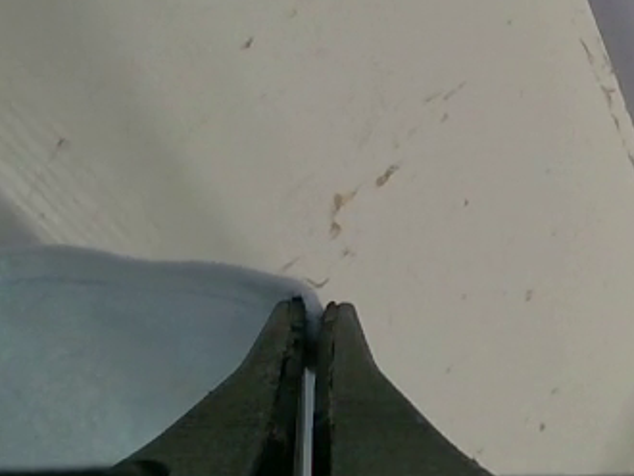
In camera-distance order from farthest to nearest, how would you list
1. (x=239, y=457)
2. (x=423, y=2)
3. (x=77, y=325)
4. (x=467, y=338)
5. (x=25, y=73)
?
(x=467, y=338)
(x=423, y=2)
(x=77, y=325)
(x=25, y=73)
(x=239, y=457)

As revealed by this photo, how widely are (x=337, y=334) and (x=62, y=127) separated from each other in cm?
19.4

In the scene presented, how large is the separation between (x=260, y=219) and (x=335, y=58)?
0.277ft

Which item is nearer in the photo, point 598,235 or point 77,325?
point 77,325

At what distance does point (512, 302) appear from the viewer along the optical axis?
48.1 cm

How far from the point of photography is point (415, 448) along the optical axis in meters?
0.080

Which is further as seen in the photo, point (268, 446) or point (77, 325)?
point (77, 325)

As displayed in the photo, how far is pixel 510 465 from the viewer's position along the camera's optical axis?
516 mm

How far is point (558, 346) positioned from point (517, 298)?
0.228ft

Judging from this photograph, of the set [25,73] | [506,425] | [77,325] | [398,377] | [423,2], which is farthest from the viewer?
[506,425]

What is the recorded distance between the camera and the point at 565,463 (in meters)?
0.566

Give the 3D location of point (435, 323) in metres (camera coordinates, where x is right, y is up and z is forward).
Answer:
(0.069, -0.049, 0.437)

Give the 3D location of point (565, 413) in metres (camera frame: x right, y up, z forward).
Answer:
(0.184, -0.130, 0.552)

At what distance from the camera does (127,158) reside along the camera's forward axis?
0.298 m

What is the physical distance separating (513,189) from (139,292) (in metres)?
0.254

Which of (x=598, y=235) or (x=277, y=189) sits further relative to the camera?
(x=598, y=235)

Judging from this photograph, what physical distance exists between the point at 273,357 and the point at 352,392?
0.060 feet

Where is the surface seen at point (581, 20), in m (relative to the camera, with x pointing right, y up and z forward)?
(0.172, 0.142, 0.469)

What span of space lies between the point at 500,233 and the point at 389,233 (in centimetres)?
9.7

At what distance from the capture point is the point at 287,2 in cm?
32.8

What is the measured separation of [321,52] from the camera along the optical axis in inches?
13.64

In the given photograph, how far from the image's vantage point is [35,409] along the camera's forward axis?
0.283 metres

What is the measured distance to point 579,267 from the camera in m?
0.524
